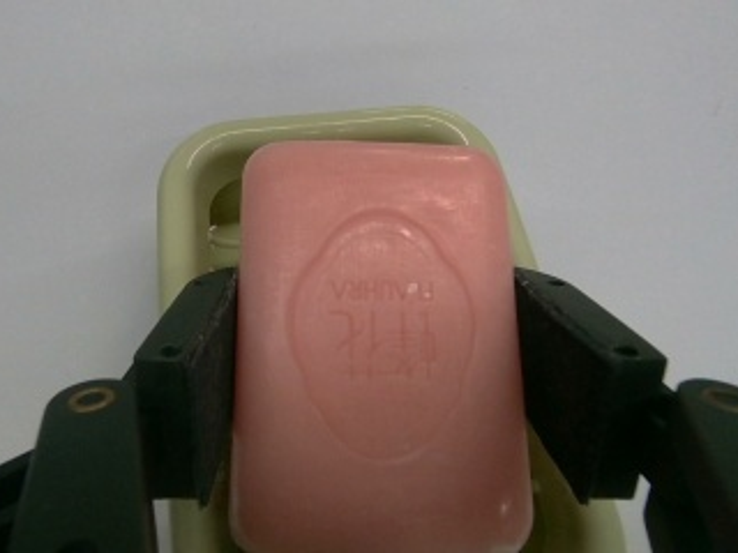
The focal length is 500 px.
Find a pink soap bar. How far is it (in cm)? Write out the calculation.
Location: (379, 443)
Opposite edges: (238, 347), (517, 347)
Size in the image = 517 - 238 = 279 px
True size ≈ 4.7 cm
Depth = focal length × true size / size in the image = 500 × 4.7 / 279 = 8.4 cm
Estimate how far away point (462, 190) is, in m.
0.088
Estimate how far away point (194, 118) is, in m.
0.164
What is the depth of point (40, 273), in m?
0.141
